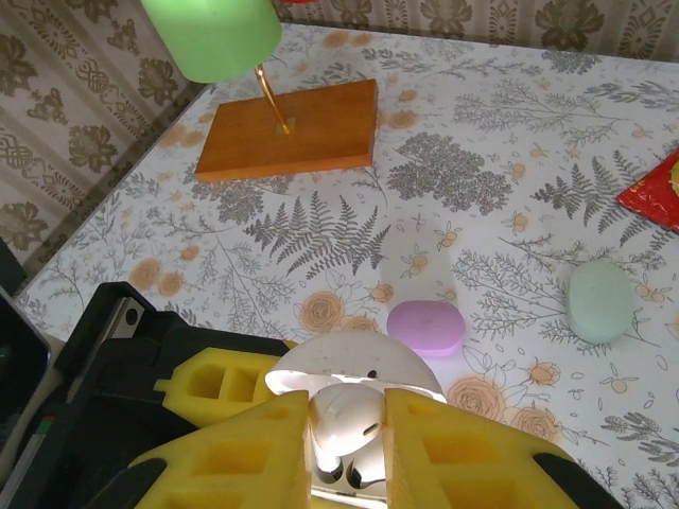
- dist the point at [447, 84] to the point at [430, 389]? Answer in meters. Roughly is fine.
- 0.46 meters
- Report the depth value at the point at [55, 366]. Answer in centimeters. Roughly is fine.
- 13 centimeters
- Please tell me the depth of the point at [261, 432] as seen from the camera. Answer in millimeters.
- 72 millimeters
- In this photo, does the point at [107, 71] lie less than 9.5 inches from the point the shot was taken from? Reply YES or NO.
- NO
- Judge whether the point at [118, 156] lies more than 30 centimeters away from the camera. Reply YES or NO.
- YES
